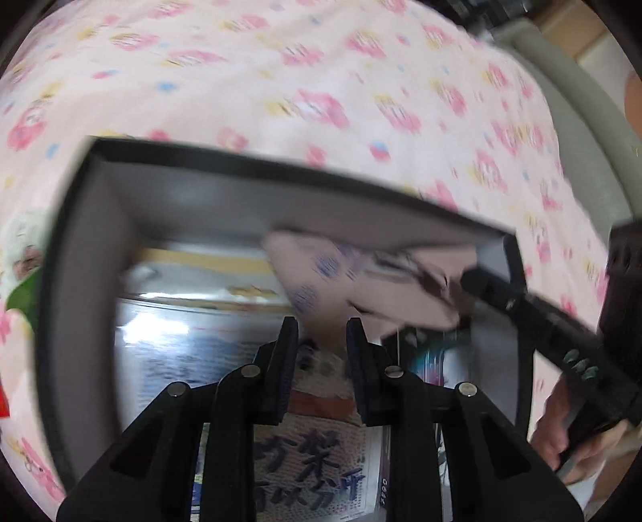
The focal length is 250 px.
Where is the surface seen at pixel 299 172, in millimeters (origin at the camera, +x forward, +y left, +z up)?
(101, 9, 39)

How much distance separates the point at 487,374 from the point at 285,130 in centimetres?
30.6

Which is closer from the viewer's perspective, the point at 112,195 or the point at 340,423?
the point at 112,195

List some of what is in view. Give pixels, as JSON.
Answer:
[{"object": "printed packet", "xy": [317, 482]}]

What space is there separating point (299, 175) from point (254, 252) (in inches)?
2.97

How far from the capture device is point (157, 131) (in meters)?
0.160

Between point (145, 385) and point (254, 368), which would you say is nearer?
point (254, 368)

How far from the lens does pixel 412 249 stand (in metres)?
0.178

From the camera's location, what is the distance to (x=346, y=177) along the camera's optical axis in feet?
0.345

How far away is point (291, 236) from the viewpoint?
0.147 meters

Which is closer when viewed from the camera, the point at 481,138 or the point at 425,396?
the point at 425,396

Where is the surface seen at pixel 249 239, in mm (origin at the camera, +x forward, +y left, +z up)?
(157, 46, 15)

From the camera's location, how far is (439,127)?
0.347 metres

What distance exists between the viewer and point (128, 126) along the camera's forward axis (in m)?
0.147

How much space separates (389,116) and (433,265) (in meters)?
0.264

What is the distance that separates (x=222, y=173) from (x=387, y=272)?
0.418 ft

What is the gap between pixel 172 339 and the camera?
0.372 feet

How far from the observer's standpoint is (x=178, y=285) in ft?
0.420
